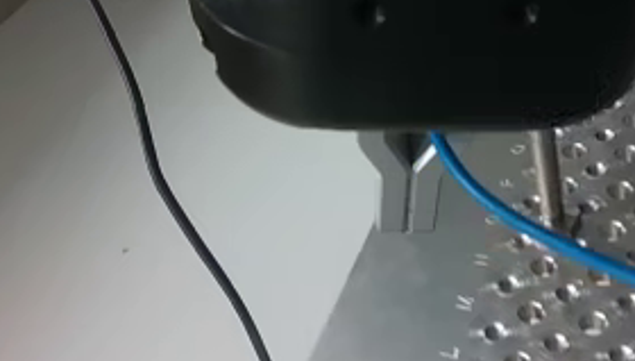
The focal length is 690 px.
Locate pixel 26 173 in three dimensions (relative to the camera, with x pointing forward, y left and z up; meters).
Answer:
(1.737, 0.711, 0.017)

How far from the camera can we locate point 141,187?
60.33 inches

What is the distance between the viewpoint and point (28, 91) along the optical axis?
6.708 ft

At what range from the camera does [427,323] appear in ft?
0.794

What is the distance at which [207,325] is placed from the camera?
3.886 feet

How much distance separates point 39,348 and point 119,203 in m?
0.352

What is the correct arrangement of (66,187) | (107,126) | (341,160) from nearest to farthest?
(341,160), (66,187), (107,126)

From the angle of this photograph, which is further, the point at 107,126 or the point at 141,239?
the point at 107,126

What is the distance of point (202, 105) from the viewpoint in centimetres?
167.7

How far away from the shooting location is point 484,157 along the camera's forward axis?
29.1 cm

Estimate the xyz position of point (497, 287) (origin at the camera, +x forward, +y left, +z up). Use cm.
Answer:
(24.3, -6.4, -3.8)

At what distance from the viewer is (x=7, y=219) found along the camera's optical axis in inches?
63.89

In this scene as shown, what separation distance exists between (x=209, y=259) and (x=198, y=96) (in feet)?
4.809

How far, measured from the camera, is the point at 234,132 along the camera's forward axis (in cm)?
155.0

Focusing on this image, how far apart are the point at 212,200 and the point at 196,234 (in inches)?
44.38

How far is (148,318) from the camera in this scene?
4.089ft

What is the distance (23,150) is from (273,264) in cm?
92.7

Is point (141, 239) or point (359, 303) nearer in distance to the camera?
point (359, 303)

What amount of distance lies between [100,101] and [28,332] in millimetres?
725

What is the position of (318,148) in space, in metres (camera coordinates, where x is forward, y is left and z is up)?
(1.410, -0.002, 0.065)

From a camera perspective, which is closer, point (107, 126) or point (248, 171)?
point (248, 171)

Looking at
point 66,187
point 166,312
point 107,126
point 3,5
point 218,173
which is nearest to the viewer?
point 166,312

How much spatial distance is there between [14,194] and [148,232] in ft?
1.538
